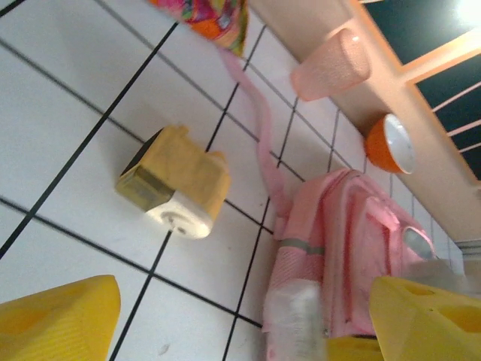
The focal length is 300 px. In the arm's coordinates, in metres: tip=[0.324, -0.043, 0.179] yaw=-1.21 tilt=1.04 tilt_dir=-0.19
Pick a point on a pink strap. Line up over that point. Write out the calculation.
Pink strap: pixel (264, 129)
Spot straight below the gripper: (86, 291)
Offset right in the image ≈ 0.182 m
Offset up in the image ≈ 0.202 m
Image right, in the arm's axes = (cos(yaw), sin(yaw)) = (cos(-1.21), sin(-1.21)) = (0.353, -0.936)
Image up, in the arm's axes = (-sin(yaw), cos(yaw)) = (0.936, 0.353)
Move = offset right × image right + offset up × image up = 0.182 × (0.353, -0.936) + 0.202 × (0.936, 0.353) = (0.253, -0.099) m
Goal = tip + move = (0.324, -0.043) + (0.253, -0.099) = (0.577, -0.142) m
Length of the move = √(0.253² + (-0.099)²) = 0.272 m
Lined up already (within 0.02 m)? 0.272 ≥ 0.02, so no
